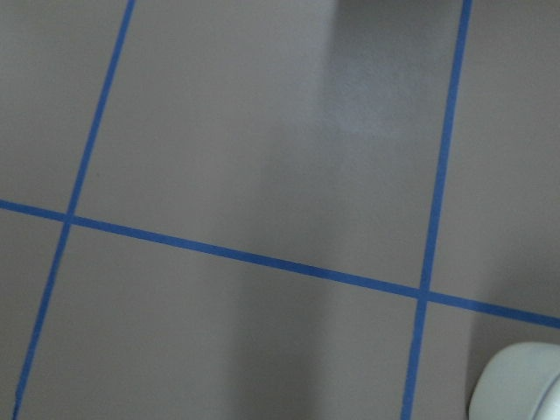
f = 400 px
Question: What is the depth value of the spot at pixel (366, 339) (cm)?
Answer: 41.3 centimeters.

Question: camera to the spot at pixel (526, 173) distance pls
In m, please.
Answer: Close to 0.423 meters.

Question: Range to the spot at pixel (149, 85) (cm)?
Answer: Roughly 48.7 centimeters from the viewpoint.

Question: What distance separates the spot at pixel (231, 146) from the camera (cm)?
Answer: Roughly 46.3 centimeters.

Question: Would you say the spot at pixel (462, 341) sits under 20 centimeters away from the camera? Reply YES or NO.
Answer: NO

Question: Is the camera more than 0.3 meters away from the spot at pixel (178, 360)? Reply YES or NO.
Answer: YES

